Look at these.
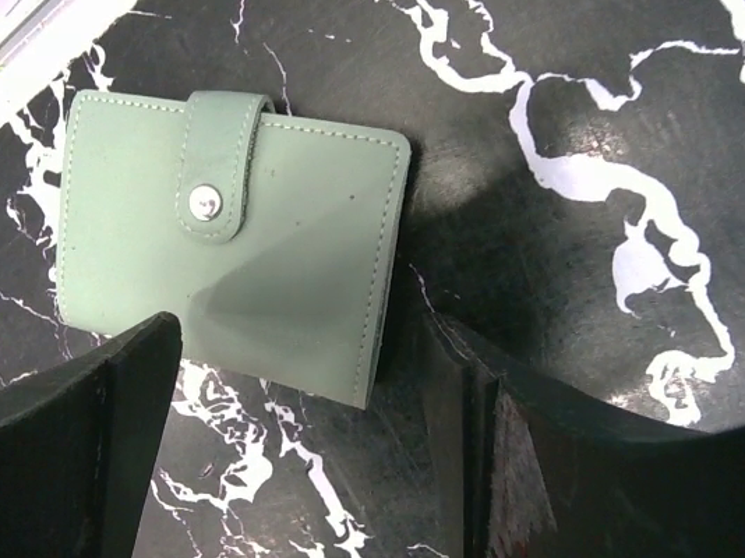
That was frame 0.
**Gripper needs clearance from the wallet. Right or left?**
right

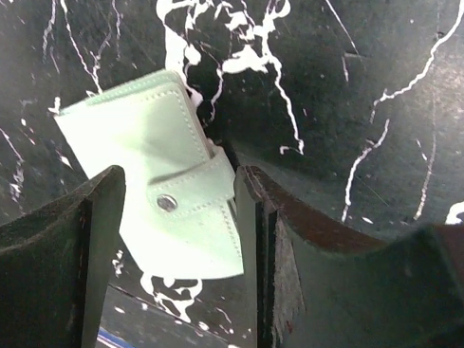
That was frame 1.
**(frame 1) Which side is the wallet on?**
left

